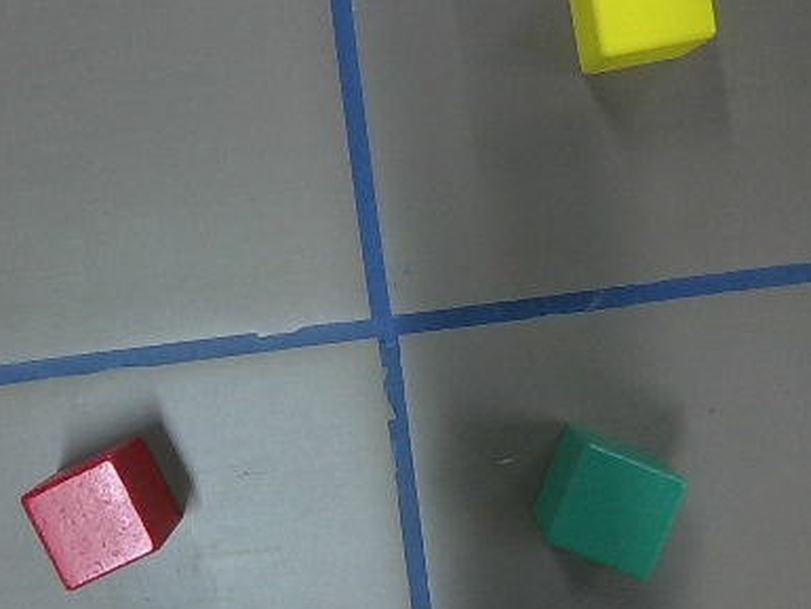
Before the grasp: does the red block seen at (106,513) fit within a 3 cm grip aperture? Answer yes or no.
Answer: No
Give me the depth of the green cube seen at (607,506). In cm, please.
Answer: 43.5 cm
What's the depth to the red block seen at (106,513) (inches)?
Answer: 17.5 in
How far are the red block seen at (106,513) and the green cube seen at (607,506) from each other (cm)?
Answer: 22.6 cm
